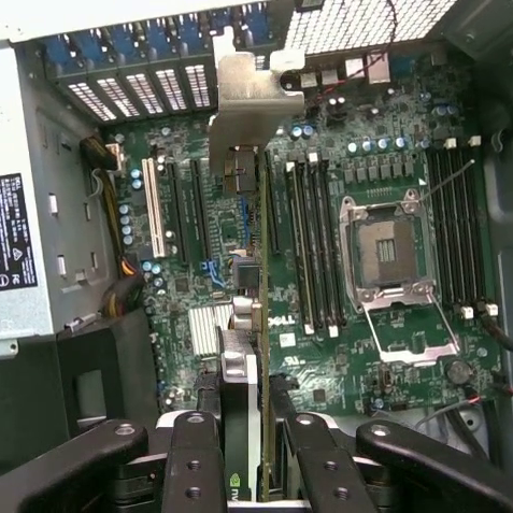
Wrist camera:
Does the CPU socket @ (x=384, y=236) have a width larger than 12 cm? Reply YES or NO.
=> NO
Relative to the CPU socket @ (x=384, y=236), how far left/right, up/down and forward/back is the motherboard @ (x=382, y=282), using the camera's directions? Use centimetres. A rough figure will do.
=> 0 to the left, then 4 down, then 0 back
